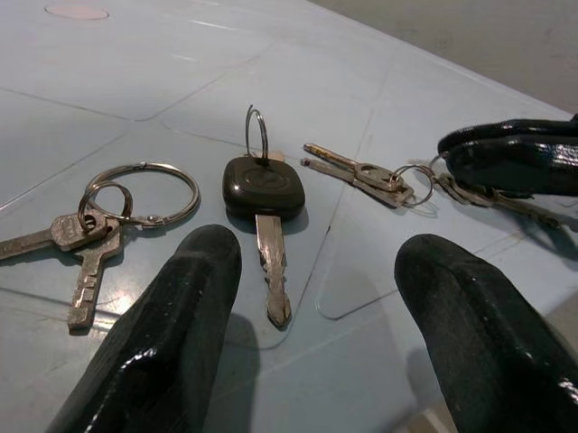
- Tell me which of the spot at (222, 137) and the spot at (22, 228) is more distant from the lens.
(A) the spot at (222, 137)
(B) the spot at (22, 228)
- A
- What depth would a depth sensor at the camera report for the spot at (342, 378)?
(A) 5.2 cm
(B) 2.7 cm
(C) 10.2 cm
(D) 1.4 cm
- C
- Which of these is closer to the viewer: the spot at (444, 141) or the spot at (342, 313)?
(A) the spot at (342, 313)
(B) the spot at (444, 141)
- A
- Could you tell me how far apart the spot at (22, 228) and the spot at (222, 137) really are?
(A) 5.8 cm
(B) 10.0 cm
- B
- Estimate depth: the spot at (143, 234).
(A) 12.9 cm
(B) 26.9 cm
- A
